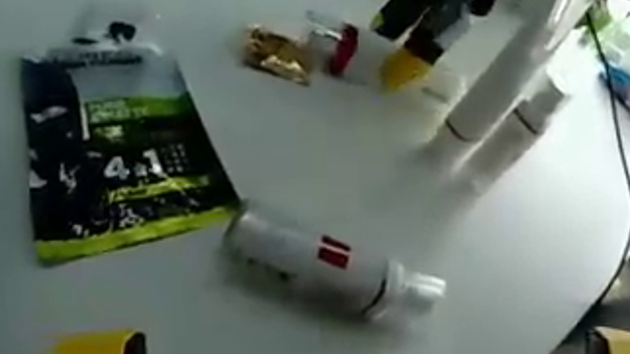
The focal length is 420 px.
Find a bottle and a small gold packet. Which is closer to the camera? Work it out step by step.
Bottle: at (360, 286), depth ≈ 20.1 cm
Small gold packet: at (272, 53), depth ≈ 33.5 cm
Depths: 20.1 < 33.5
Answer: bottle
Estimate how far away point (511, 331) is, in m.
0.26
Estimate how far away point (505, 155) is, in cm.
31.1
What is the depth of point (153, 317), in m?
0.16
